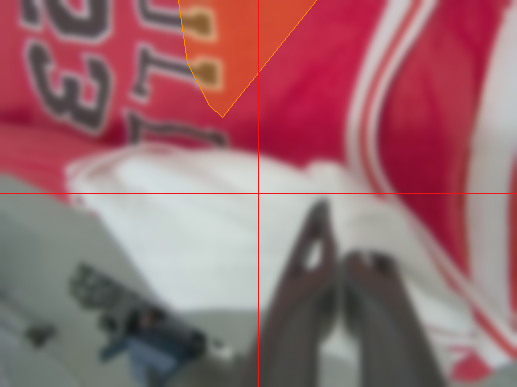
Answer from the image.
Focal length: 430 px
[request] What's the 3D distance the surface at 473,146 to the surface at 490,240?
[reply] 3.4 cm.
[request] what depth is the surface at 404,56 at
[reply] 14.1 cm.
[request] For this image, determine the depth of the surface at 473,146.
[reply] 13.7 cm.
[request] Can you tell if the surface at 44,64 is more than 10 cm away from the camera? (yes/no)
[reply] Yes.
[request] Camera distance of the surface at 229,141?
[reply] 19.6 cm.
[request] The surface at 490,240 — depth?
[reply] 14.2 cm.
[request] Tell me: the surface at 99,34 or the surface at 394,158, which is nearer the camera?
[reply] The surface at 394,158.
